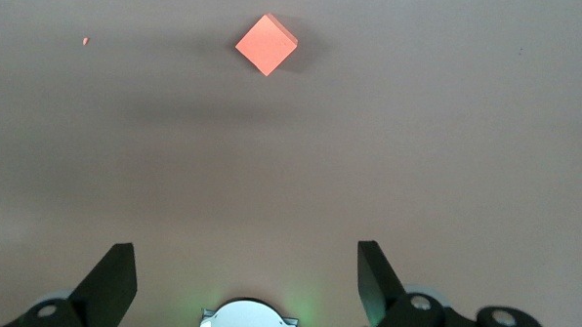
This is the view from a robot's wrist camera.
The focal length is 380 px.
- The distance from the gripper fingertips to the orange block at (268, 42) is what (cm)? Format: JSON
- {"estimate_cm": 37.4}
